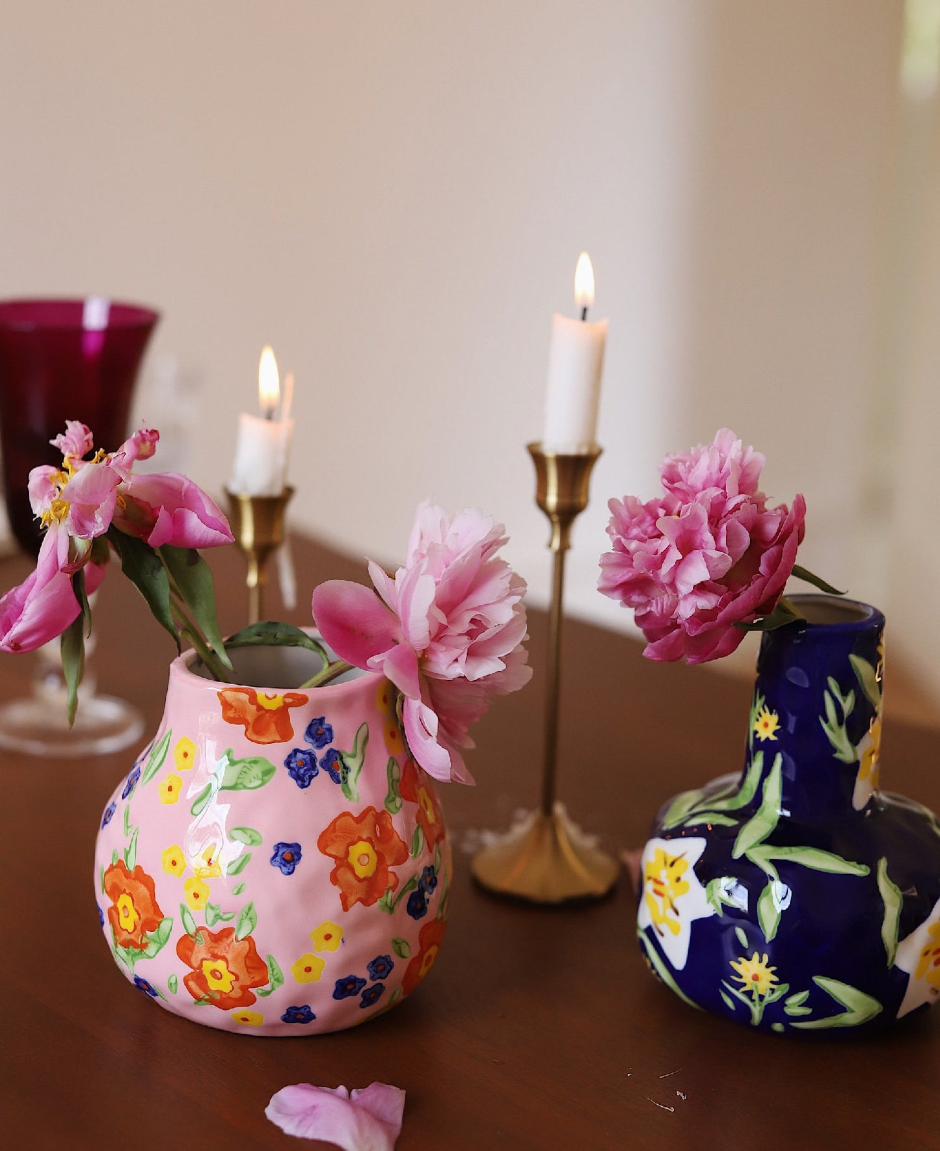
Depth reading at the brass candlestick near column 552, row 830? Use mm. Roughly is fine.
892mm
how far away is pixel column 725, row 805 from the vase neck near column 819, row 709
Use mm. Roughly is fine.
57mm
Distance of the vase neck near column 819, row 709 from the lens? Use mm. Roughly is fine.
745mm
